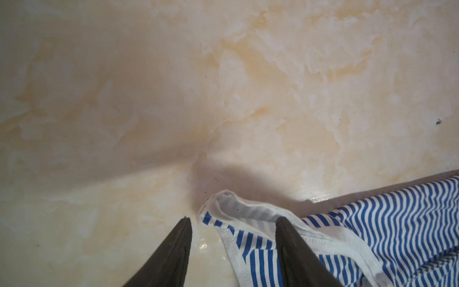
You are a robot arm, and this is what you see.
Centering the tool tip on the striped cloth located at x=405, y=222 calls for a sideways translation of 8.1in right.
